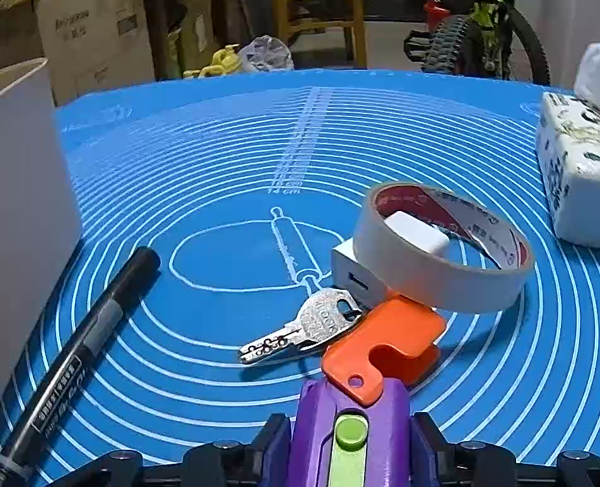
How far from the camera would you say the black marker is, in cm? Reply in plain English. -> The black marker appears at a camera distance of 19.0 cm.
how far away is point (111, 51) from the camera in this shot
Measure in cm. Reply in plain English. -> Seen from the camera, point (111, 51) lies at a depth of 102.6 cm.
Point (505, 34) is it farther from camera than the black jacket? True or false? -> This photo doesn't show any black jacket.
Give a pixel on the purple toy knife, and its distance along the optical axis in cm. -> (346, 481), 10.2 cm
